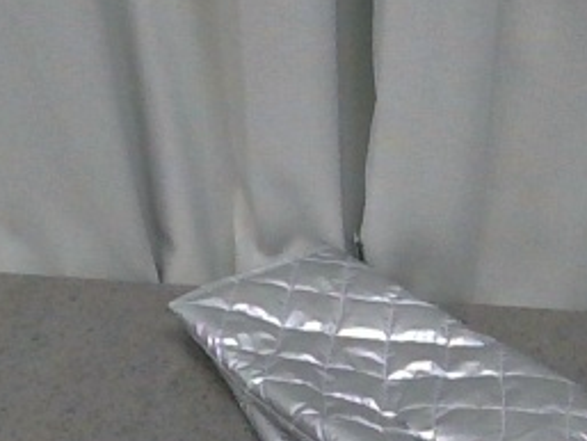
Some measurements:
1. Camera distance of the spot at pixel <174, 222>?
[1] 133.1 cm [2] 69.0 cm
2
2. Estimate the distance between the camera and the spot at pixel <371, 332>.
[1] 122.8 cm [2] 59.4 cm
2
3. The spot at pixel <23, 122> to the spot at pixel <94, 149>, how far?
[1] 5.4 cm [2] 12.2 cm [3] 8.1 cm
1
4. What's the distance from my viewpoint to the spot at pixel <286, 119>?
[1] 64.0 cm [2] 31.4 cm
1
5. depth from camera for the spot at pixel <23, 122>
[1] 45.6 cm [2] 65.2 cm [3] 22.3 cm [4] 31.9 cm
2
6. For this image, determine the depth of the spot at pixel <343, 259>.
[1] 166.9 cm [2] 67.0 cm [3] 105.7 cm
2
7. How far is the spot at pixel <508, 321> from me, looking through this camera?
[1] 109.1 cm [2] 68.6 cm
2
8. Find the real distance, not the image one, between the spot at pixel <343, 259> and the spot at pixel <286, 119>.
[1] 40.3 cm [2] 77.3 cm [3] 10.9 cm [4] 21.0 cm
3
